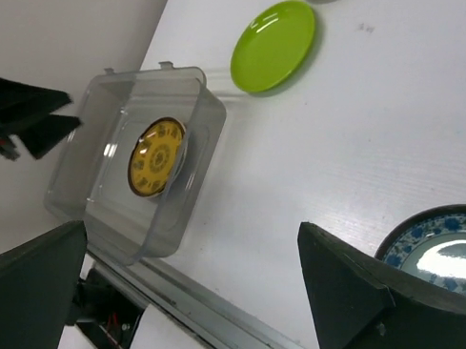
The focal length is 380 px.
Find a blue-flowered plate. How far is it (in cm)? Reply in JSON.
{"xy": [447, 246], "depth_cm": 32.9}
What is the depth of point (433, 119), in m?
0.372
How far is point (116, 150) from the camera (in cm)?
83.0
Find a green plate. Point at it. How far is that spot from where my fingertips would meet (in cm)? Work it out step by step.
Where the fingertips would meet: at (190, 230), depth ≈ 14.9 cm
Green plate: at (273, 46), depth ≈ 56.5 cm
Forward = object depth - fingertip depth = 56.5 - 14.9 = 41.6 cm
Right of the fingertips ≈ 11.1 cm
Down from the fingertips ≈ -22.5 cm
Distance = √(forward² + right² + down²) = √(41.6² + 11.1² + (-22.5)²) = 48.6 cm
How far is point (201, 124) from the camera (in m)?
0.563
